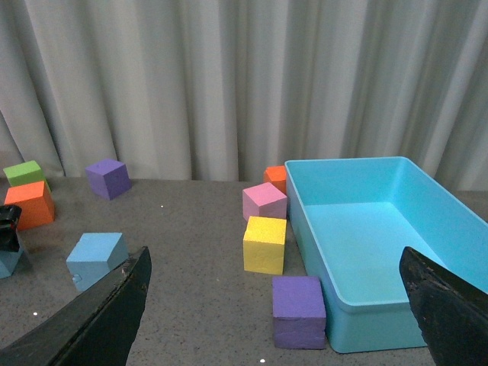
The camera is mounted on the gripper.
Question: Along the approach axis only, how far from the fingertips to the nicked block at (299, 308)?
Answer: 14.8 centimetres

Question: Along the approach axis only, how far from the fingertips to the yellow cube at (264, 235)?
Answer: 26.6 centimetres

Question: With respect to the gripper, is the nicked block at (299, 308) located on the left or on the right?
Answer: right

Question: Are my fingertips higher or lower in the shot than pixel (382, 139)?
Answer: lower

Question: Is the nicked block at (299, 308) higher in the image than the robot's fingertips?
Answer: no

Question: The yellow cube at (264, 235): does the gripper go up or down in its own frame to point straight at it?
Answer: down

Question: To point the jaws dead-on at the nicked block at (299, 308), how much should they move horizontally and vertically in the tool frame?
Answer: 5.2 centimetres to the right, 21.5 centimetres down

